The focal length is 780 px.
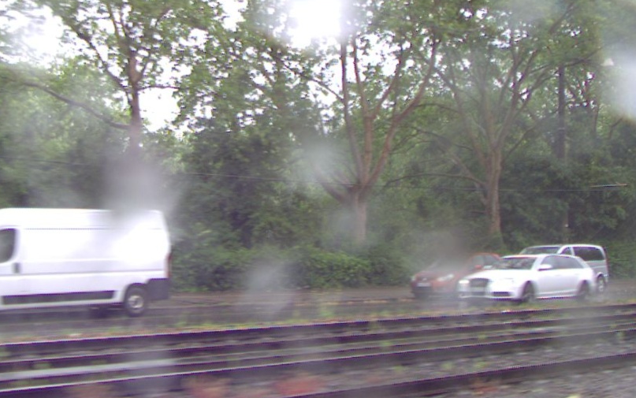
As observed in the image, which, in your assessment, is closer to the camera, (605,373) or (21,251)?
(605,373)

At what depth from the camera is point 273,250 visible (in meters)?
28.5

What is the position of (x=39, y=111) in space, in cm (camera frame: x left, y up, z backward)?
(1894, 585, -5087)

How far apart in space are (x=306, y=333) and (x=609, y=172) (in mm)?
35566

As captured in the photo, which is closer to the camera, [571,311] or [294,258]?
[571,311]

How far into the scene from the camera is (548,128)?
149ft

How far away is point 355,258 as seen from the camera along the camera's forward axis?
31.3 metres

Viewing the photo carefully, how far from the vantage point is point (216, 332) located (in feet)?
38.5

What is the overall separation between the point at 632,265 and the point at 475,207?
10089 millimetres

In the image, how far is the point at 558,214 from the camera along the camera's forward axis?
44.2 metres

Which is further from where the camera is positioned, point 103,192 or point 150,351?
point 103,192

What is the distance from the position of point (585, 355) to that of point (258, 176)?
2256 cm

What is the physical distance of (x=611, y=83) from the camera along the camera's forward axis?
37.1 metres

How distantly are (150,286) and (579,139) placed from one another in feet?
107

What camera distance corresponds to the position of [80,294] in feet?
55.0

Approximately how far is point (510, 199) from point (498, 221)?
4.55ft

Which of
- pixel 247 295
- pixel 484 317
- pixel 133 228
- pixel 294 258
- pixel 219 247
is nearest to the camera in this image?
pixel 484 317

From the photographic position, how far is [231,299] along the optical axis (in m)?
22.5

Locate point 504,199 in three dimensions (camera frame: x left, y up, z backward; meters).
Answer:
(-9.20, -0.08, -42.28)

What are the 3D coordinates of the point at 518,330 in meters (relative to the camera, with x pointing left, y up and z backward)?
(-3.05, -1.99, -12.94)

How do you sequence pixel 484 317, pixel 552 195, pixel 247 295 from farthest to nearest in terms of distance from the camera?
pixel 552 195
pixel 247 295
pixel 484 317

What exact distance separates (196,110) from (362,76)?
10527mm

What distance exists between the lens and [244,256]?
90.8 feet
